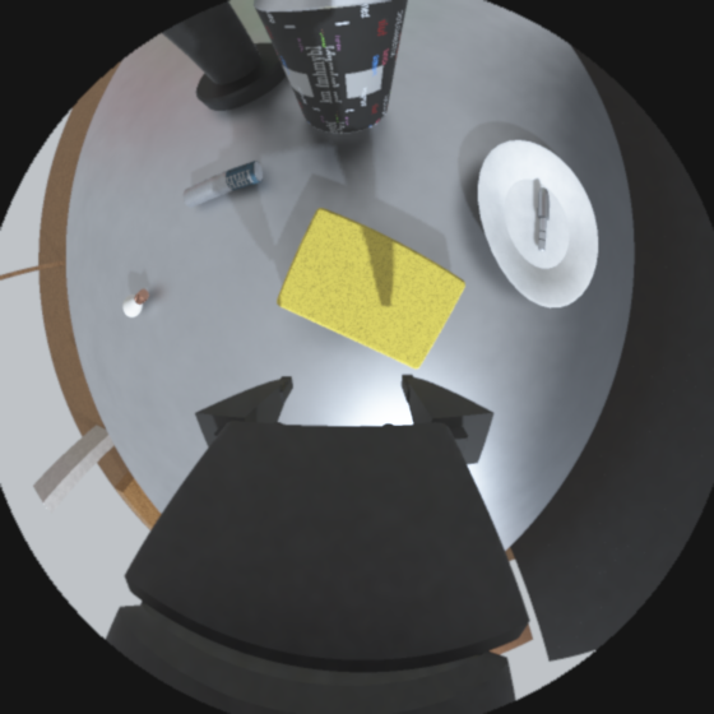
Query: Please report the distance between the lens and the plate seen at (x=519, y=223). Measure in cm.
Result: 13.5 cm.
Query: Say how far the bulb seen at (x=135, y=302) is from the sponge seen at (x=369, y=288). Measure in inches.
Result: 8.5 in.
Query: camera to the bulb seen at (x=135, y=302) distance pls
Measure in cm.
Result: 14.8 cm.
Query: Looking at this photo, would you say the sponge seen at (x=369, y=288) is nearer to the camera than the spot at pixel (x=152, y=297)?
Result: Yes.
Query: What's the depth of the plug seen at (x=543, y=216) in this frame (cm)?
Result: 12.2 cm.
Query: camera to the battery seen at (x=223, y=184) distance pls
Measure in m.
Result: 0.118 m.
